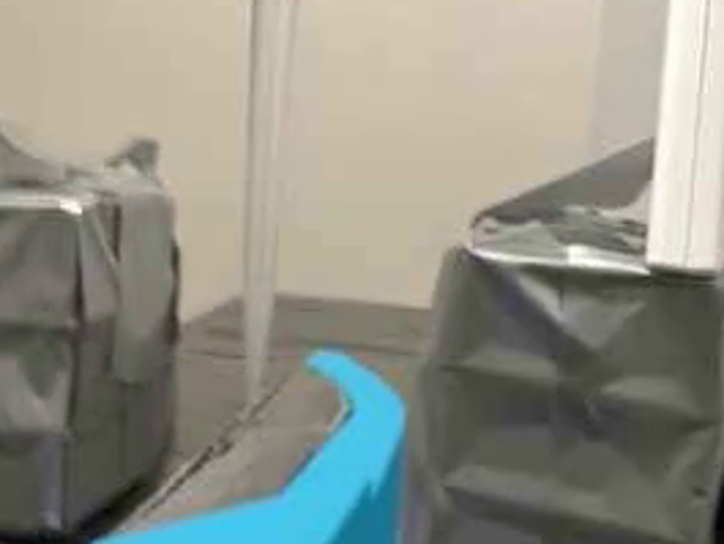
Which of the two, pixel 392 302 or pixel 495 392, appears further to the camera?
pixel 392 302

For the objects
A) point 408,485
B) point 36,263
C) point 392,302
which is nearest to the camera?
point 408,485

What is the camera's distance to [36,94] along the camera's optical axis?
0.95 meters

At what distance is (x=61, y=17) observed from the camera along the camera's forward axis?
0.94 m

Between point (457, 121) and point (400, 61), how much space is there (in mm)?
61

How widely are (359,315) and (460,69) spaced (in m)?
0.19

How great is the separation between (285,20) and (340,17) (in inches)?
21.04

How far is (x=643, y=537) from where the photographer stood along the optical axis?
32.8cm

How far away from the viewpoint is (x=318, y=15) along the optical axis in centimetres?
87.8

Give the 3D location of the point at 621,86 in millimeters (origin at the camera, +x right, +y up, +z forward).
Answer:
(121, 87, 555)

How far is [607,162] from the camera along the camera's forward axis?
0.38 meters

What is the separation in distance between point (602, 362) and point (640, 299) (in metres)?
0.02

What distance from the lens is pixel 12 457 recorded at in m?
0.39

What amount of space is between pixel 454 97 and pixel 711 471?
0.57 m

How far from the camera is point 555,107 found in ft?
2.75

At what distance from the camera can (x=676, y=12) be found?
0.32 metres

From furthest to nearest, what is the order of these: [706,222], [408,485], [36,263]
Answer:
[36,263] → [408,485] → [706,222]

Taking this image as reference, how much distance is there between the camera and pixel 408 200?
878 millimetres

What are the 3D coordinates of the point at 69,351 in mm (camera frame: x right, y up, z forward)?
(-95, -26, 386)

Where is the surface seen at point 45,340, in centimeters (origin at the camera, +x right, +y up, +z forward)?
(-10.3, -2.2, 38.6)

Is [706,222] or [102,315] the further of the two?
[102,315]

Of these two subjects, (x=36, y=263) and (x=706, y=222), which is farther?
(x=36, y=263)

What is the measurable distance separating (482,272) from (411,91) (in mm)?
554
